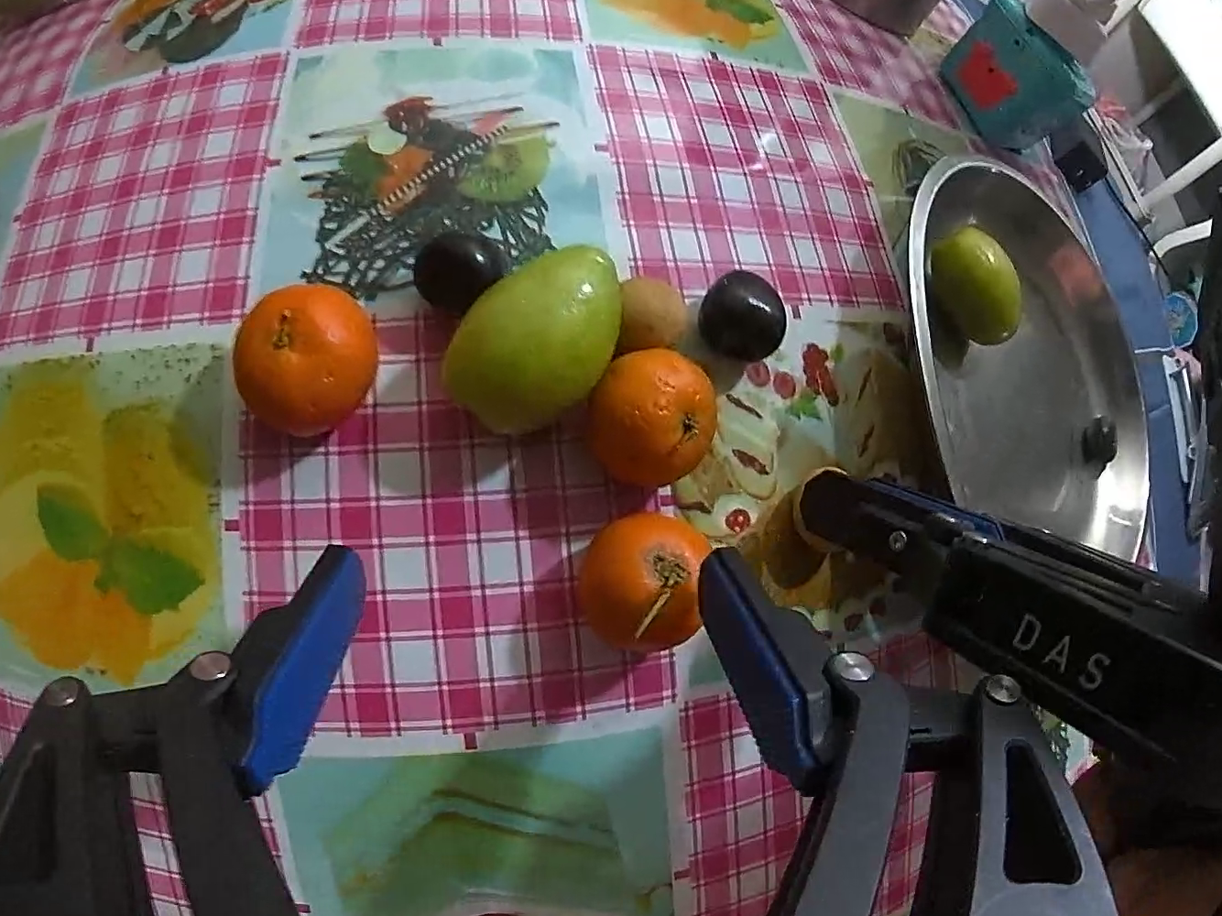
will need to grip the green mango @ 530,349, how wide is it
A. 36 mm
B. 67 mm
A
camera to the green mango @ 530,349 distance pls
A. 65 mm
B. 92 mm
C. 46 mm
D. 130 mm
D
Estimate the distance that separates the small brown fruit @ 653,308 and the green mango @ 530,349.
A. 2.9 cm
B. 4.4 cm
B
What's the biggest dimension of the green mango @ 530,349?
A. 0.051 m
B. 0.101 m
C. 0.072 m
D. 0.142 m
A
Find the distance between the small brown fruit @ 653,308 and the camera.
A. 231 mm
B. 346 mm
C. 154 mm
C
